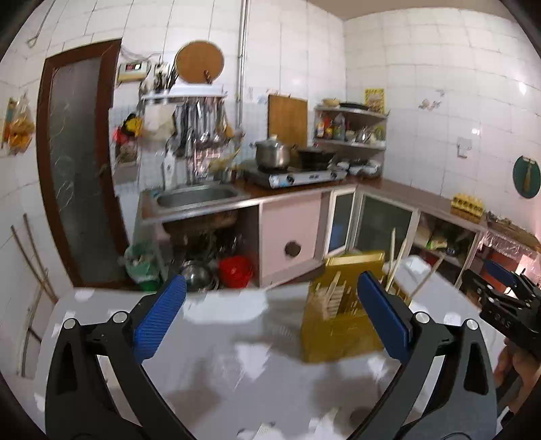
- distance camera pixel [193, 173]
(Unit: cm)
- Roughly 134.8 centimetres from the viewpoint.
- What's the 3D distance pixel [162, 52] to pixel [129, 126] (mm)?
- They're about 611 millimetres apart.
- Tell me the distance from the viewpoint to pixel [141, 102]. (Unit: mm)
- Roughly 1001 millimetres.
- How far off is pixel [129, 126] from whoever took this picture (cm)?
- Maybe 89.0 centimetres.
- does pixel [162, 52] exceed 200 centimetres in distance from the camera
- Nope
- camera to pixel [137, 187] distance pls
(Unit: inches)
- Around 47.6 inches.
